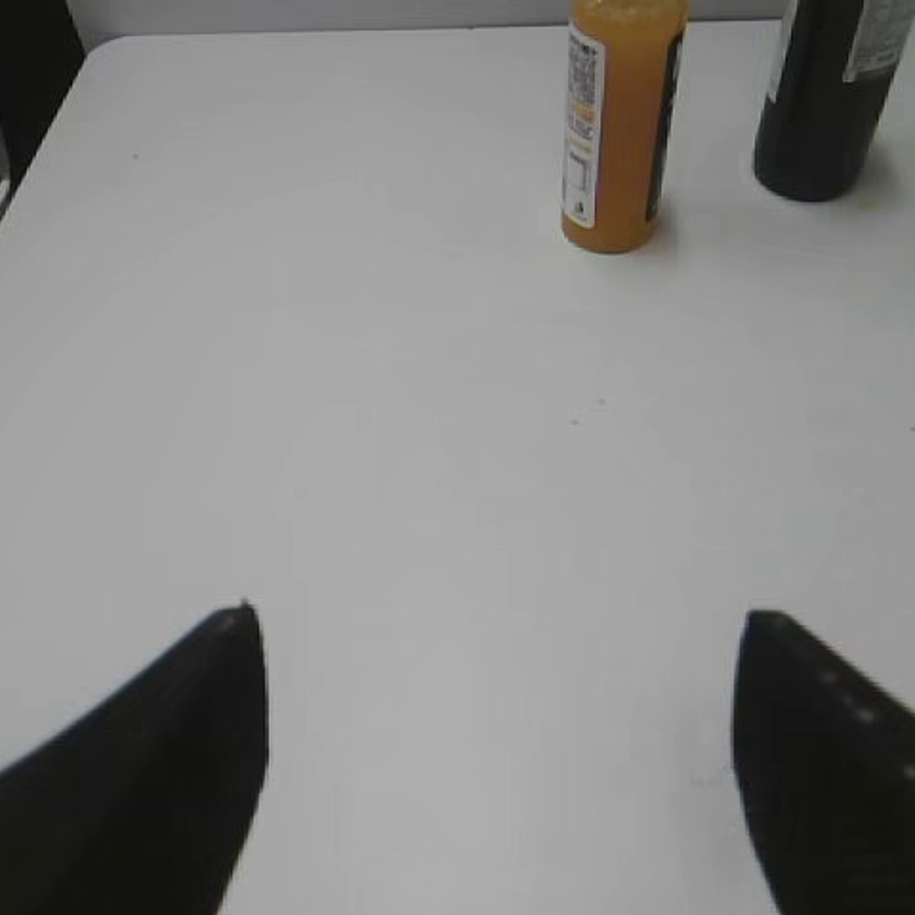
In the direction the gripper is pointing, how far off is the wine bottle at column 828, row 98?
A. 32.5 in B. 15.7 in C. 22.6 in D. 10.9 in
B
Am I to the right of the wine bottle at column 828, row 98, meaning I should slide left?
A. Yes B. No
B
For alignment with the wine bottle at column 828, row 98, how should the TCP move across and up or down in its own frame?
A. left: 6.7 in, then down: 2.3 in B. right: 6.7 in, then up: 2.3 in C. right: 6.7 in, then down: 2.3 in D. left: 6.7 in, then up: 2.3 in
B
